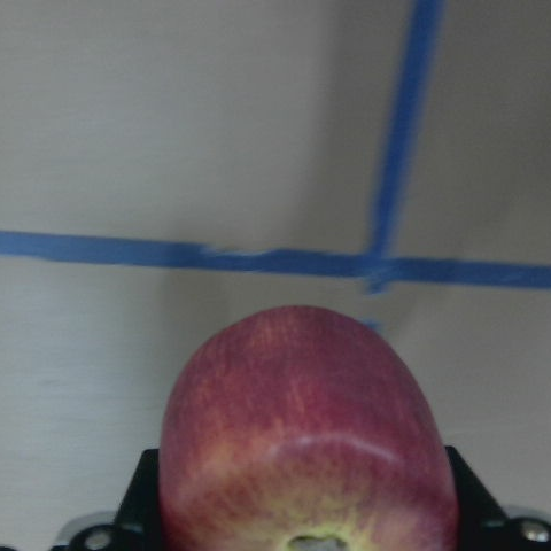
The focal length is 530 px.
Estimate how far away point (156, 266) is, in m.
0.194
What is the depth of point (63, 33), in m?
0.164
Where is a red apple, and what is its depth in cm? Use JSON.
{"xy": [302, 442], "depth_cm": 11.4}
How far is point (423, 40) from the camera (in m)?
0.171
